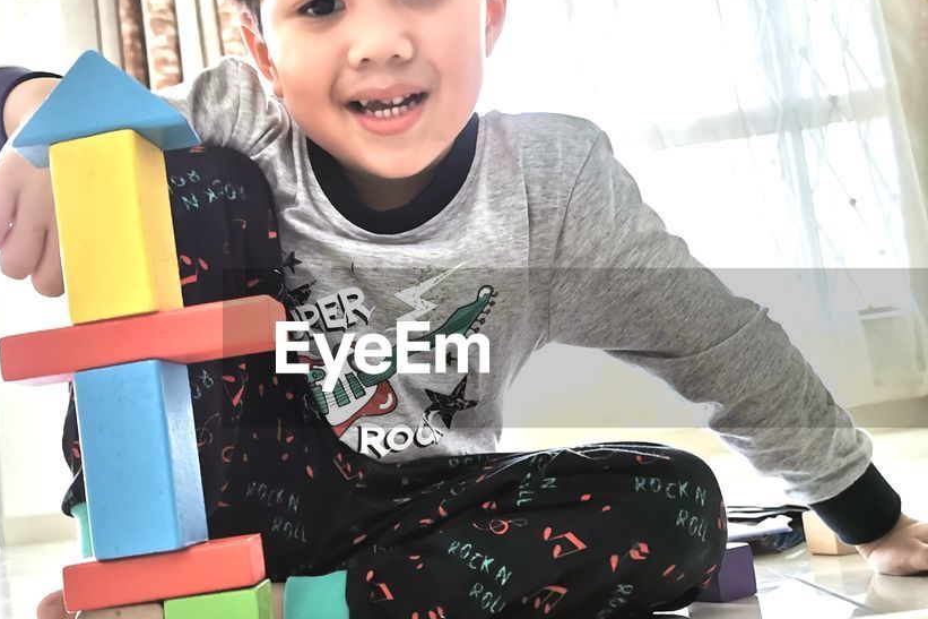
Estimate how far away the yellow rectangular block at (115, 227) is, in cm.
52.6
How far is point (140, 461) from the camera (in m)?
0.519
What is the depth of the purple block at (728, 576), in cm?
96.9
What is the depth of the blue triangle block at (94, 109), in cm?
53.2
